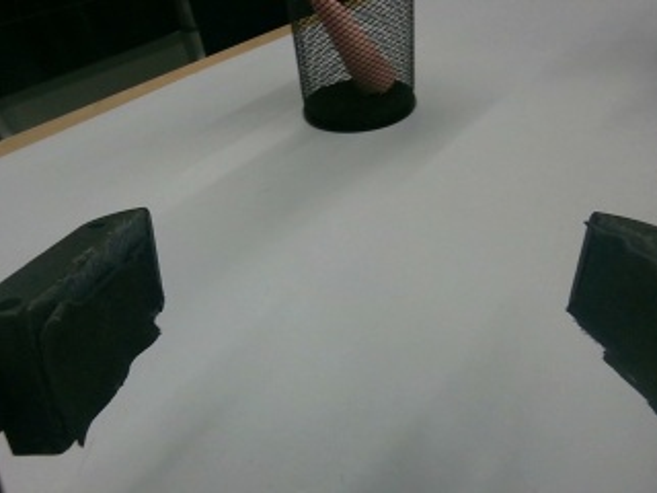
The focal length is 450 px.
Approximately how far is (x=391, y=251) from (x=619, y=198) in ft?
0.39

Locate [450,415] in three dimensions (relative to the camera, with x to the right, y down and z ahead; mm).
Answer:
(39, 54, 142)

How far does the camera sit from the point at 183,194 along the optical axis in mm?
270

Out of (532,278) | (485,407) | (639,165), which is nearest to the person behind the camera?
(485,407)

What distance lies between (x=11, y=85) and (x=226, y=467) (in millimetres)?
1778

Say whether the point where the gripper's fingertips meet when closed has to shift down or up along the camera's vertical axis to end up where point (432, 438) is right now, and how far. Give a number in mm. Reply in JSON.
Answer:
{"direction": "down", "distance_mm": 58}

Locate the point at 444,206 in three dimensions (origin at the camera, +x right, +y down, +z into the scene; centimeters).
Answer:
(5.9, -2.1, 22.8)

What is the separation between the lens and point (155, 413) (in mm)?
157

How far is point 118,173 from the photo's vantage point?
0.30 metres

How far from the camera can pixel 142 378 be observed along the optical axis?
16.9cm

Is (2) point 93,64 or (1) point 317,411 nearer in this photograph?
(1) point 317,411

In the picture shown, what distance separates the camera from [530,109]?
0.980 feet

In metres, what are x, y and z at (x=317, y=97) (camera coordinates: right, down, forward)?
(-0.007, -0.100, 0.300)

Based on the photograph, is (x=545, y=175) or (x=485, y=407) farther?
(x=545, y=175)

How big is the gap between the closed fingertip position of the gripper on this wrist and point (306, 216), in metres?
0.13

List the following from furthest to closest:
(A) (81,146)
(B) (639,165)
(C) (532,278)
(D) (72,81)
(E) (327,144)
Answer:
(D) (72,81) → (A) (81,146) → (E) (327,144) → (B) (639,165) → (C) (532,278)

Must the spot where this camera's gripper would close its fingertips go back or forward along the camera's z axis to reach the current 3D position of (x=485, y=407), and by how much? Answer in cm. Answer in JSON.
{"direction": "forward", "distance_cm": 3.1}

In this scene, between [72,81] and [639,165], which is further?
[72,81]

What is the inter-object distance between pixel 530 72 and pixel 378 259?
243mm

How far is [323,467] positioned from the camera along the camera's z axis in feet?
0.44

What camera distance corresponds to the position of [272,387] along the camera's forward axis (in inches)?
6.27

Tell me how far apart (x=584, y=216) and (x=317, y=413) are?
0.15m

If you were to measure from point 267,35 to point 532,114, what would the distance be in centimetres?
41.7

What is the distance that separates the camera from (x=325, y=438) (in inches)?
5.59

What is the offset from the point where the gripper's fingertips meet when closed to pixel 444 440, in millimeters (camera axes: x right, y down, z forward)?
(24, 58, 25)

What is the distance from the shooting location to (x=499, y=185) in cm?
23.6

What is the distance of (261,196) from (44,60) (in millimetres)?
1680
